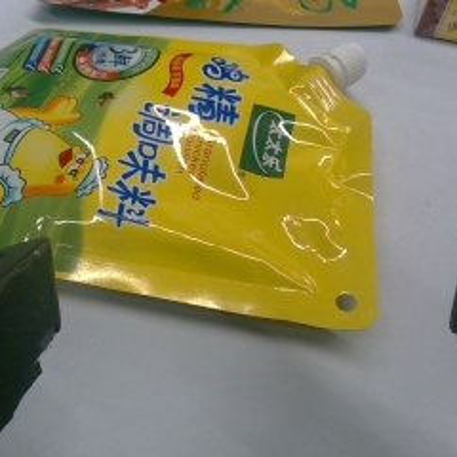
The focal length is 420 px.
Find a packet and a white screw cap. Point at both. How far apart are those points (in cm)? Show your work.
Packet: pixel (170, 153), depth ≈ 16.5 cm
White screw cap: pixel (343, 61), depth ≈ 20.2 cm
Offset across the image ≈ 9.6 cm
Depth offset = 20.2 - 16.5 = 3.7 cm
Total distance = sqrt(offset across the image^2 + depth offset^2) = sqrt(9.6^2 + 3.7^2) = 10.3 cm
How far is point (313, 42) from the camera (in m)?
0.244
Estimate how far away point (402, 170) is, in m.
0.189
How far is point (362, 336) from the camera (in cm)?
14.5
